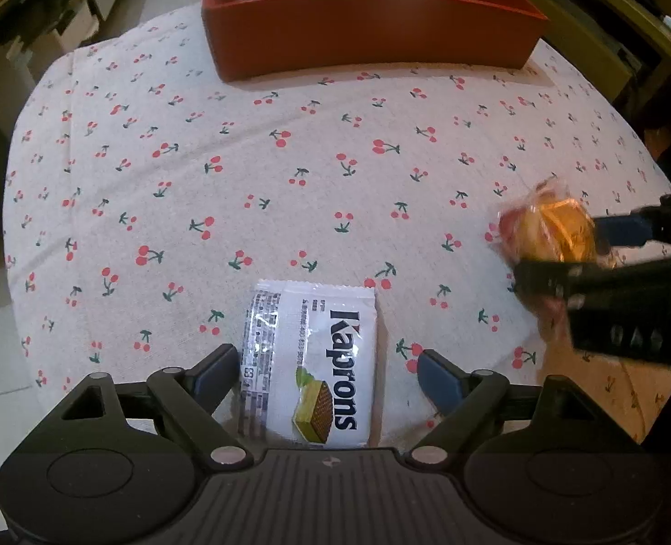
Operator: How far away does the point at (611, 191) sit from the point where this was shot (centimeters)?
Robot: In this image, the depth of the point at (611, 191) is roughly 21.2 cm.
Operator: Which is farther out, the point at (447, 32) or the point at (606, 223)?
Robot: Given the point at (447, 32) and the point at (606, 223), the farther one from the lens is the point at (447, 32).
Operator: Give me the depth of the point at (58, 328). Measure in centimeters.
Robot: From where the picture was taken, the point at (58, 328) is about 15.3 cm away.
